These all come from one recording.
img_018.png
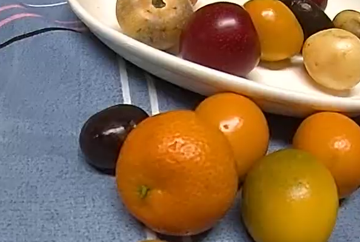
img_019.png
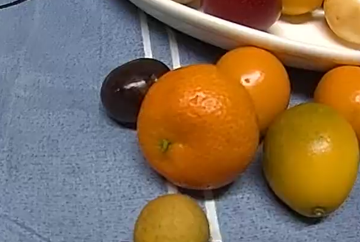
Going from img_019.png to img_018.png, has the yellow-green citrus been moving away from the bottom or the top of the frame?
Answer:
the top
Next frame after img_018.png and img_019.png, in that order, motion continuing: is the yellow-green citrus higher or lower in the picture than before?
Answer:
higher
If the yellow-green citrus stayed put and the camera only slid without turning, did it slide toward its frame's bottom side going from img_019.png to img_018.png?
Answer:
no
